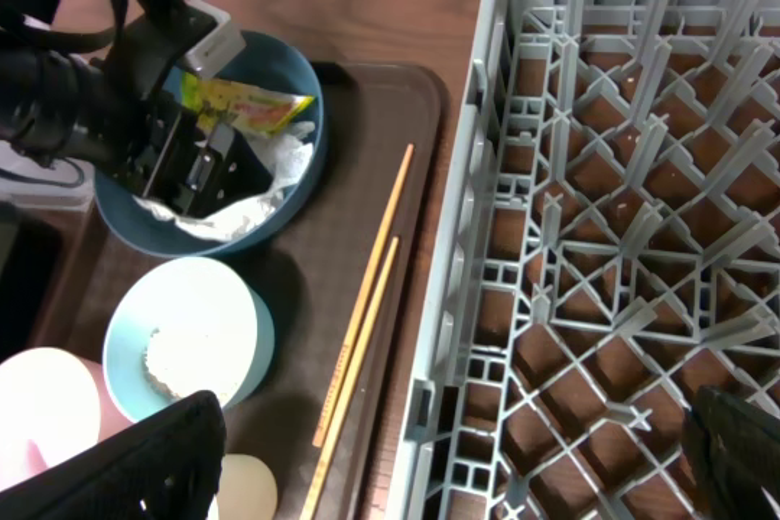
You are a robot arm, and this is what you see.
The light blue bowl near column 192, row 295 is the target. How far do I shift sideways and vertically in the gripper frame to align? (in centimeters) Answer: left: 20.0 centimeters, then down: 10.7 centimeters
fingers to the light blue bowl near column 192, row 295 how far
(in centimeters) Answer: 33.6 centimeters
